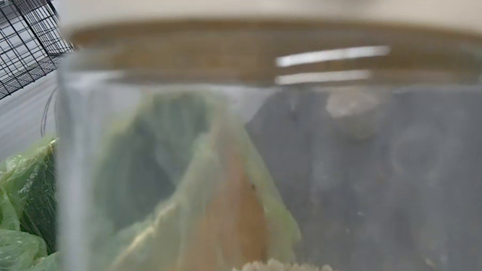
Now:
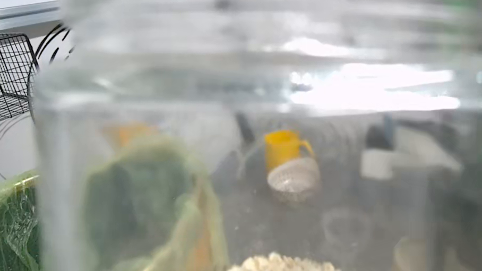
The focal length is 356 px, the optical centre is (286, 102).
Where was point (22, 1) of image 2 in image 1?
out of view
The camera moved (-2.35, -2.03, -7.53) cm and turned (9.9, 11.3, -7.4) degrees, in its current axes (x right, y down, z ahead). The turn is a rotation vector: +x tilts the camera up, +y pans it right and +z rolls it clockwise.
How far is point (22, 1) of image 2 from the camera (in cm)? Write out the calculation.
Match in image 1: out of view, so can't triangulate
Estimated depth ≈ 58.1 cm
